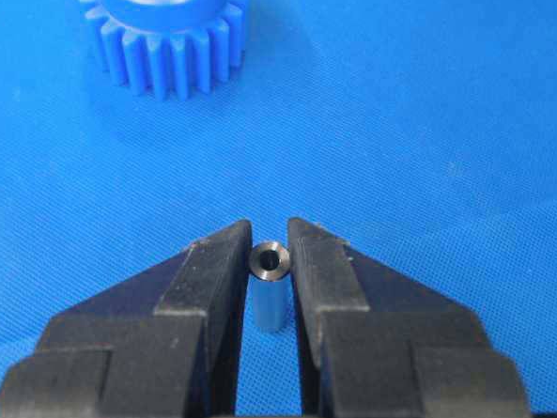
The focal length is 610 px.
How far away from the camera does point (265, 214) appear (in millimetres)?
225

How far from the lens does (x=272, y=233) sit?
0.22 m

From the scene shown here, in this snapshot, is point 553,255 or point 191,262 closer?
point 191,262

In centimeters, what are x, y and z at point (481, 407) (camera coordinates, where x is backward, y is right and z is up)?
(-7.0, 2.3, -2.3)

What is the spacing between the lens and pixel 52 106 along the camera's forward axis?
0.24m

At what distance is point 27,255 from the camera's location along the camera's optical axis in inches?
8.22

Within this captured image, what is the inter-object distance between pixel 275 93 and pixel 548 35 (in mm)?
132

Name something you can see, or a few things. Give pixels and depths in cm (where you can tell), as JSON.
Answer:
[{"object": "gear", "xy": [163, 38], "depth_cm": 22.4}, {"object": "silvery shaft", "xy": [268, 286]}]

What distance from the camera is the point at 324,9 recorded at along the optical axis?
0.916 ft

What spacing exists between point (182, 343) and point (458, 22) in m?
0.25

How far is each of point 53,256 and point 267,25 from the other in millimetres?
137

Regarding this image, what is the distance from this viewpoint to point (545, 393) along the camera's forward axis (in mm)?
199

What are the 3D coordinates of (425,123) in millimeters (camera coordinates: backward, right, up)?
(-251, 60, 35)

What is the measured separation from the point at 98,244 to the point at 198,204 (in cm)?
3.8

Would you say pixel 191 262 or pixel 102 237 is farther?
pixel 102 237

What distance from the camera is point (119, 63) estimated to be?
0.776 feet

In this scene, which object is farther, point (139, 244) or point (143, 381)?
point (139, 244)

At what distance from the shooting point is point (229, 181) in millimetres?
230
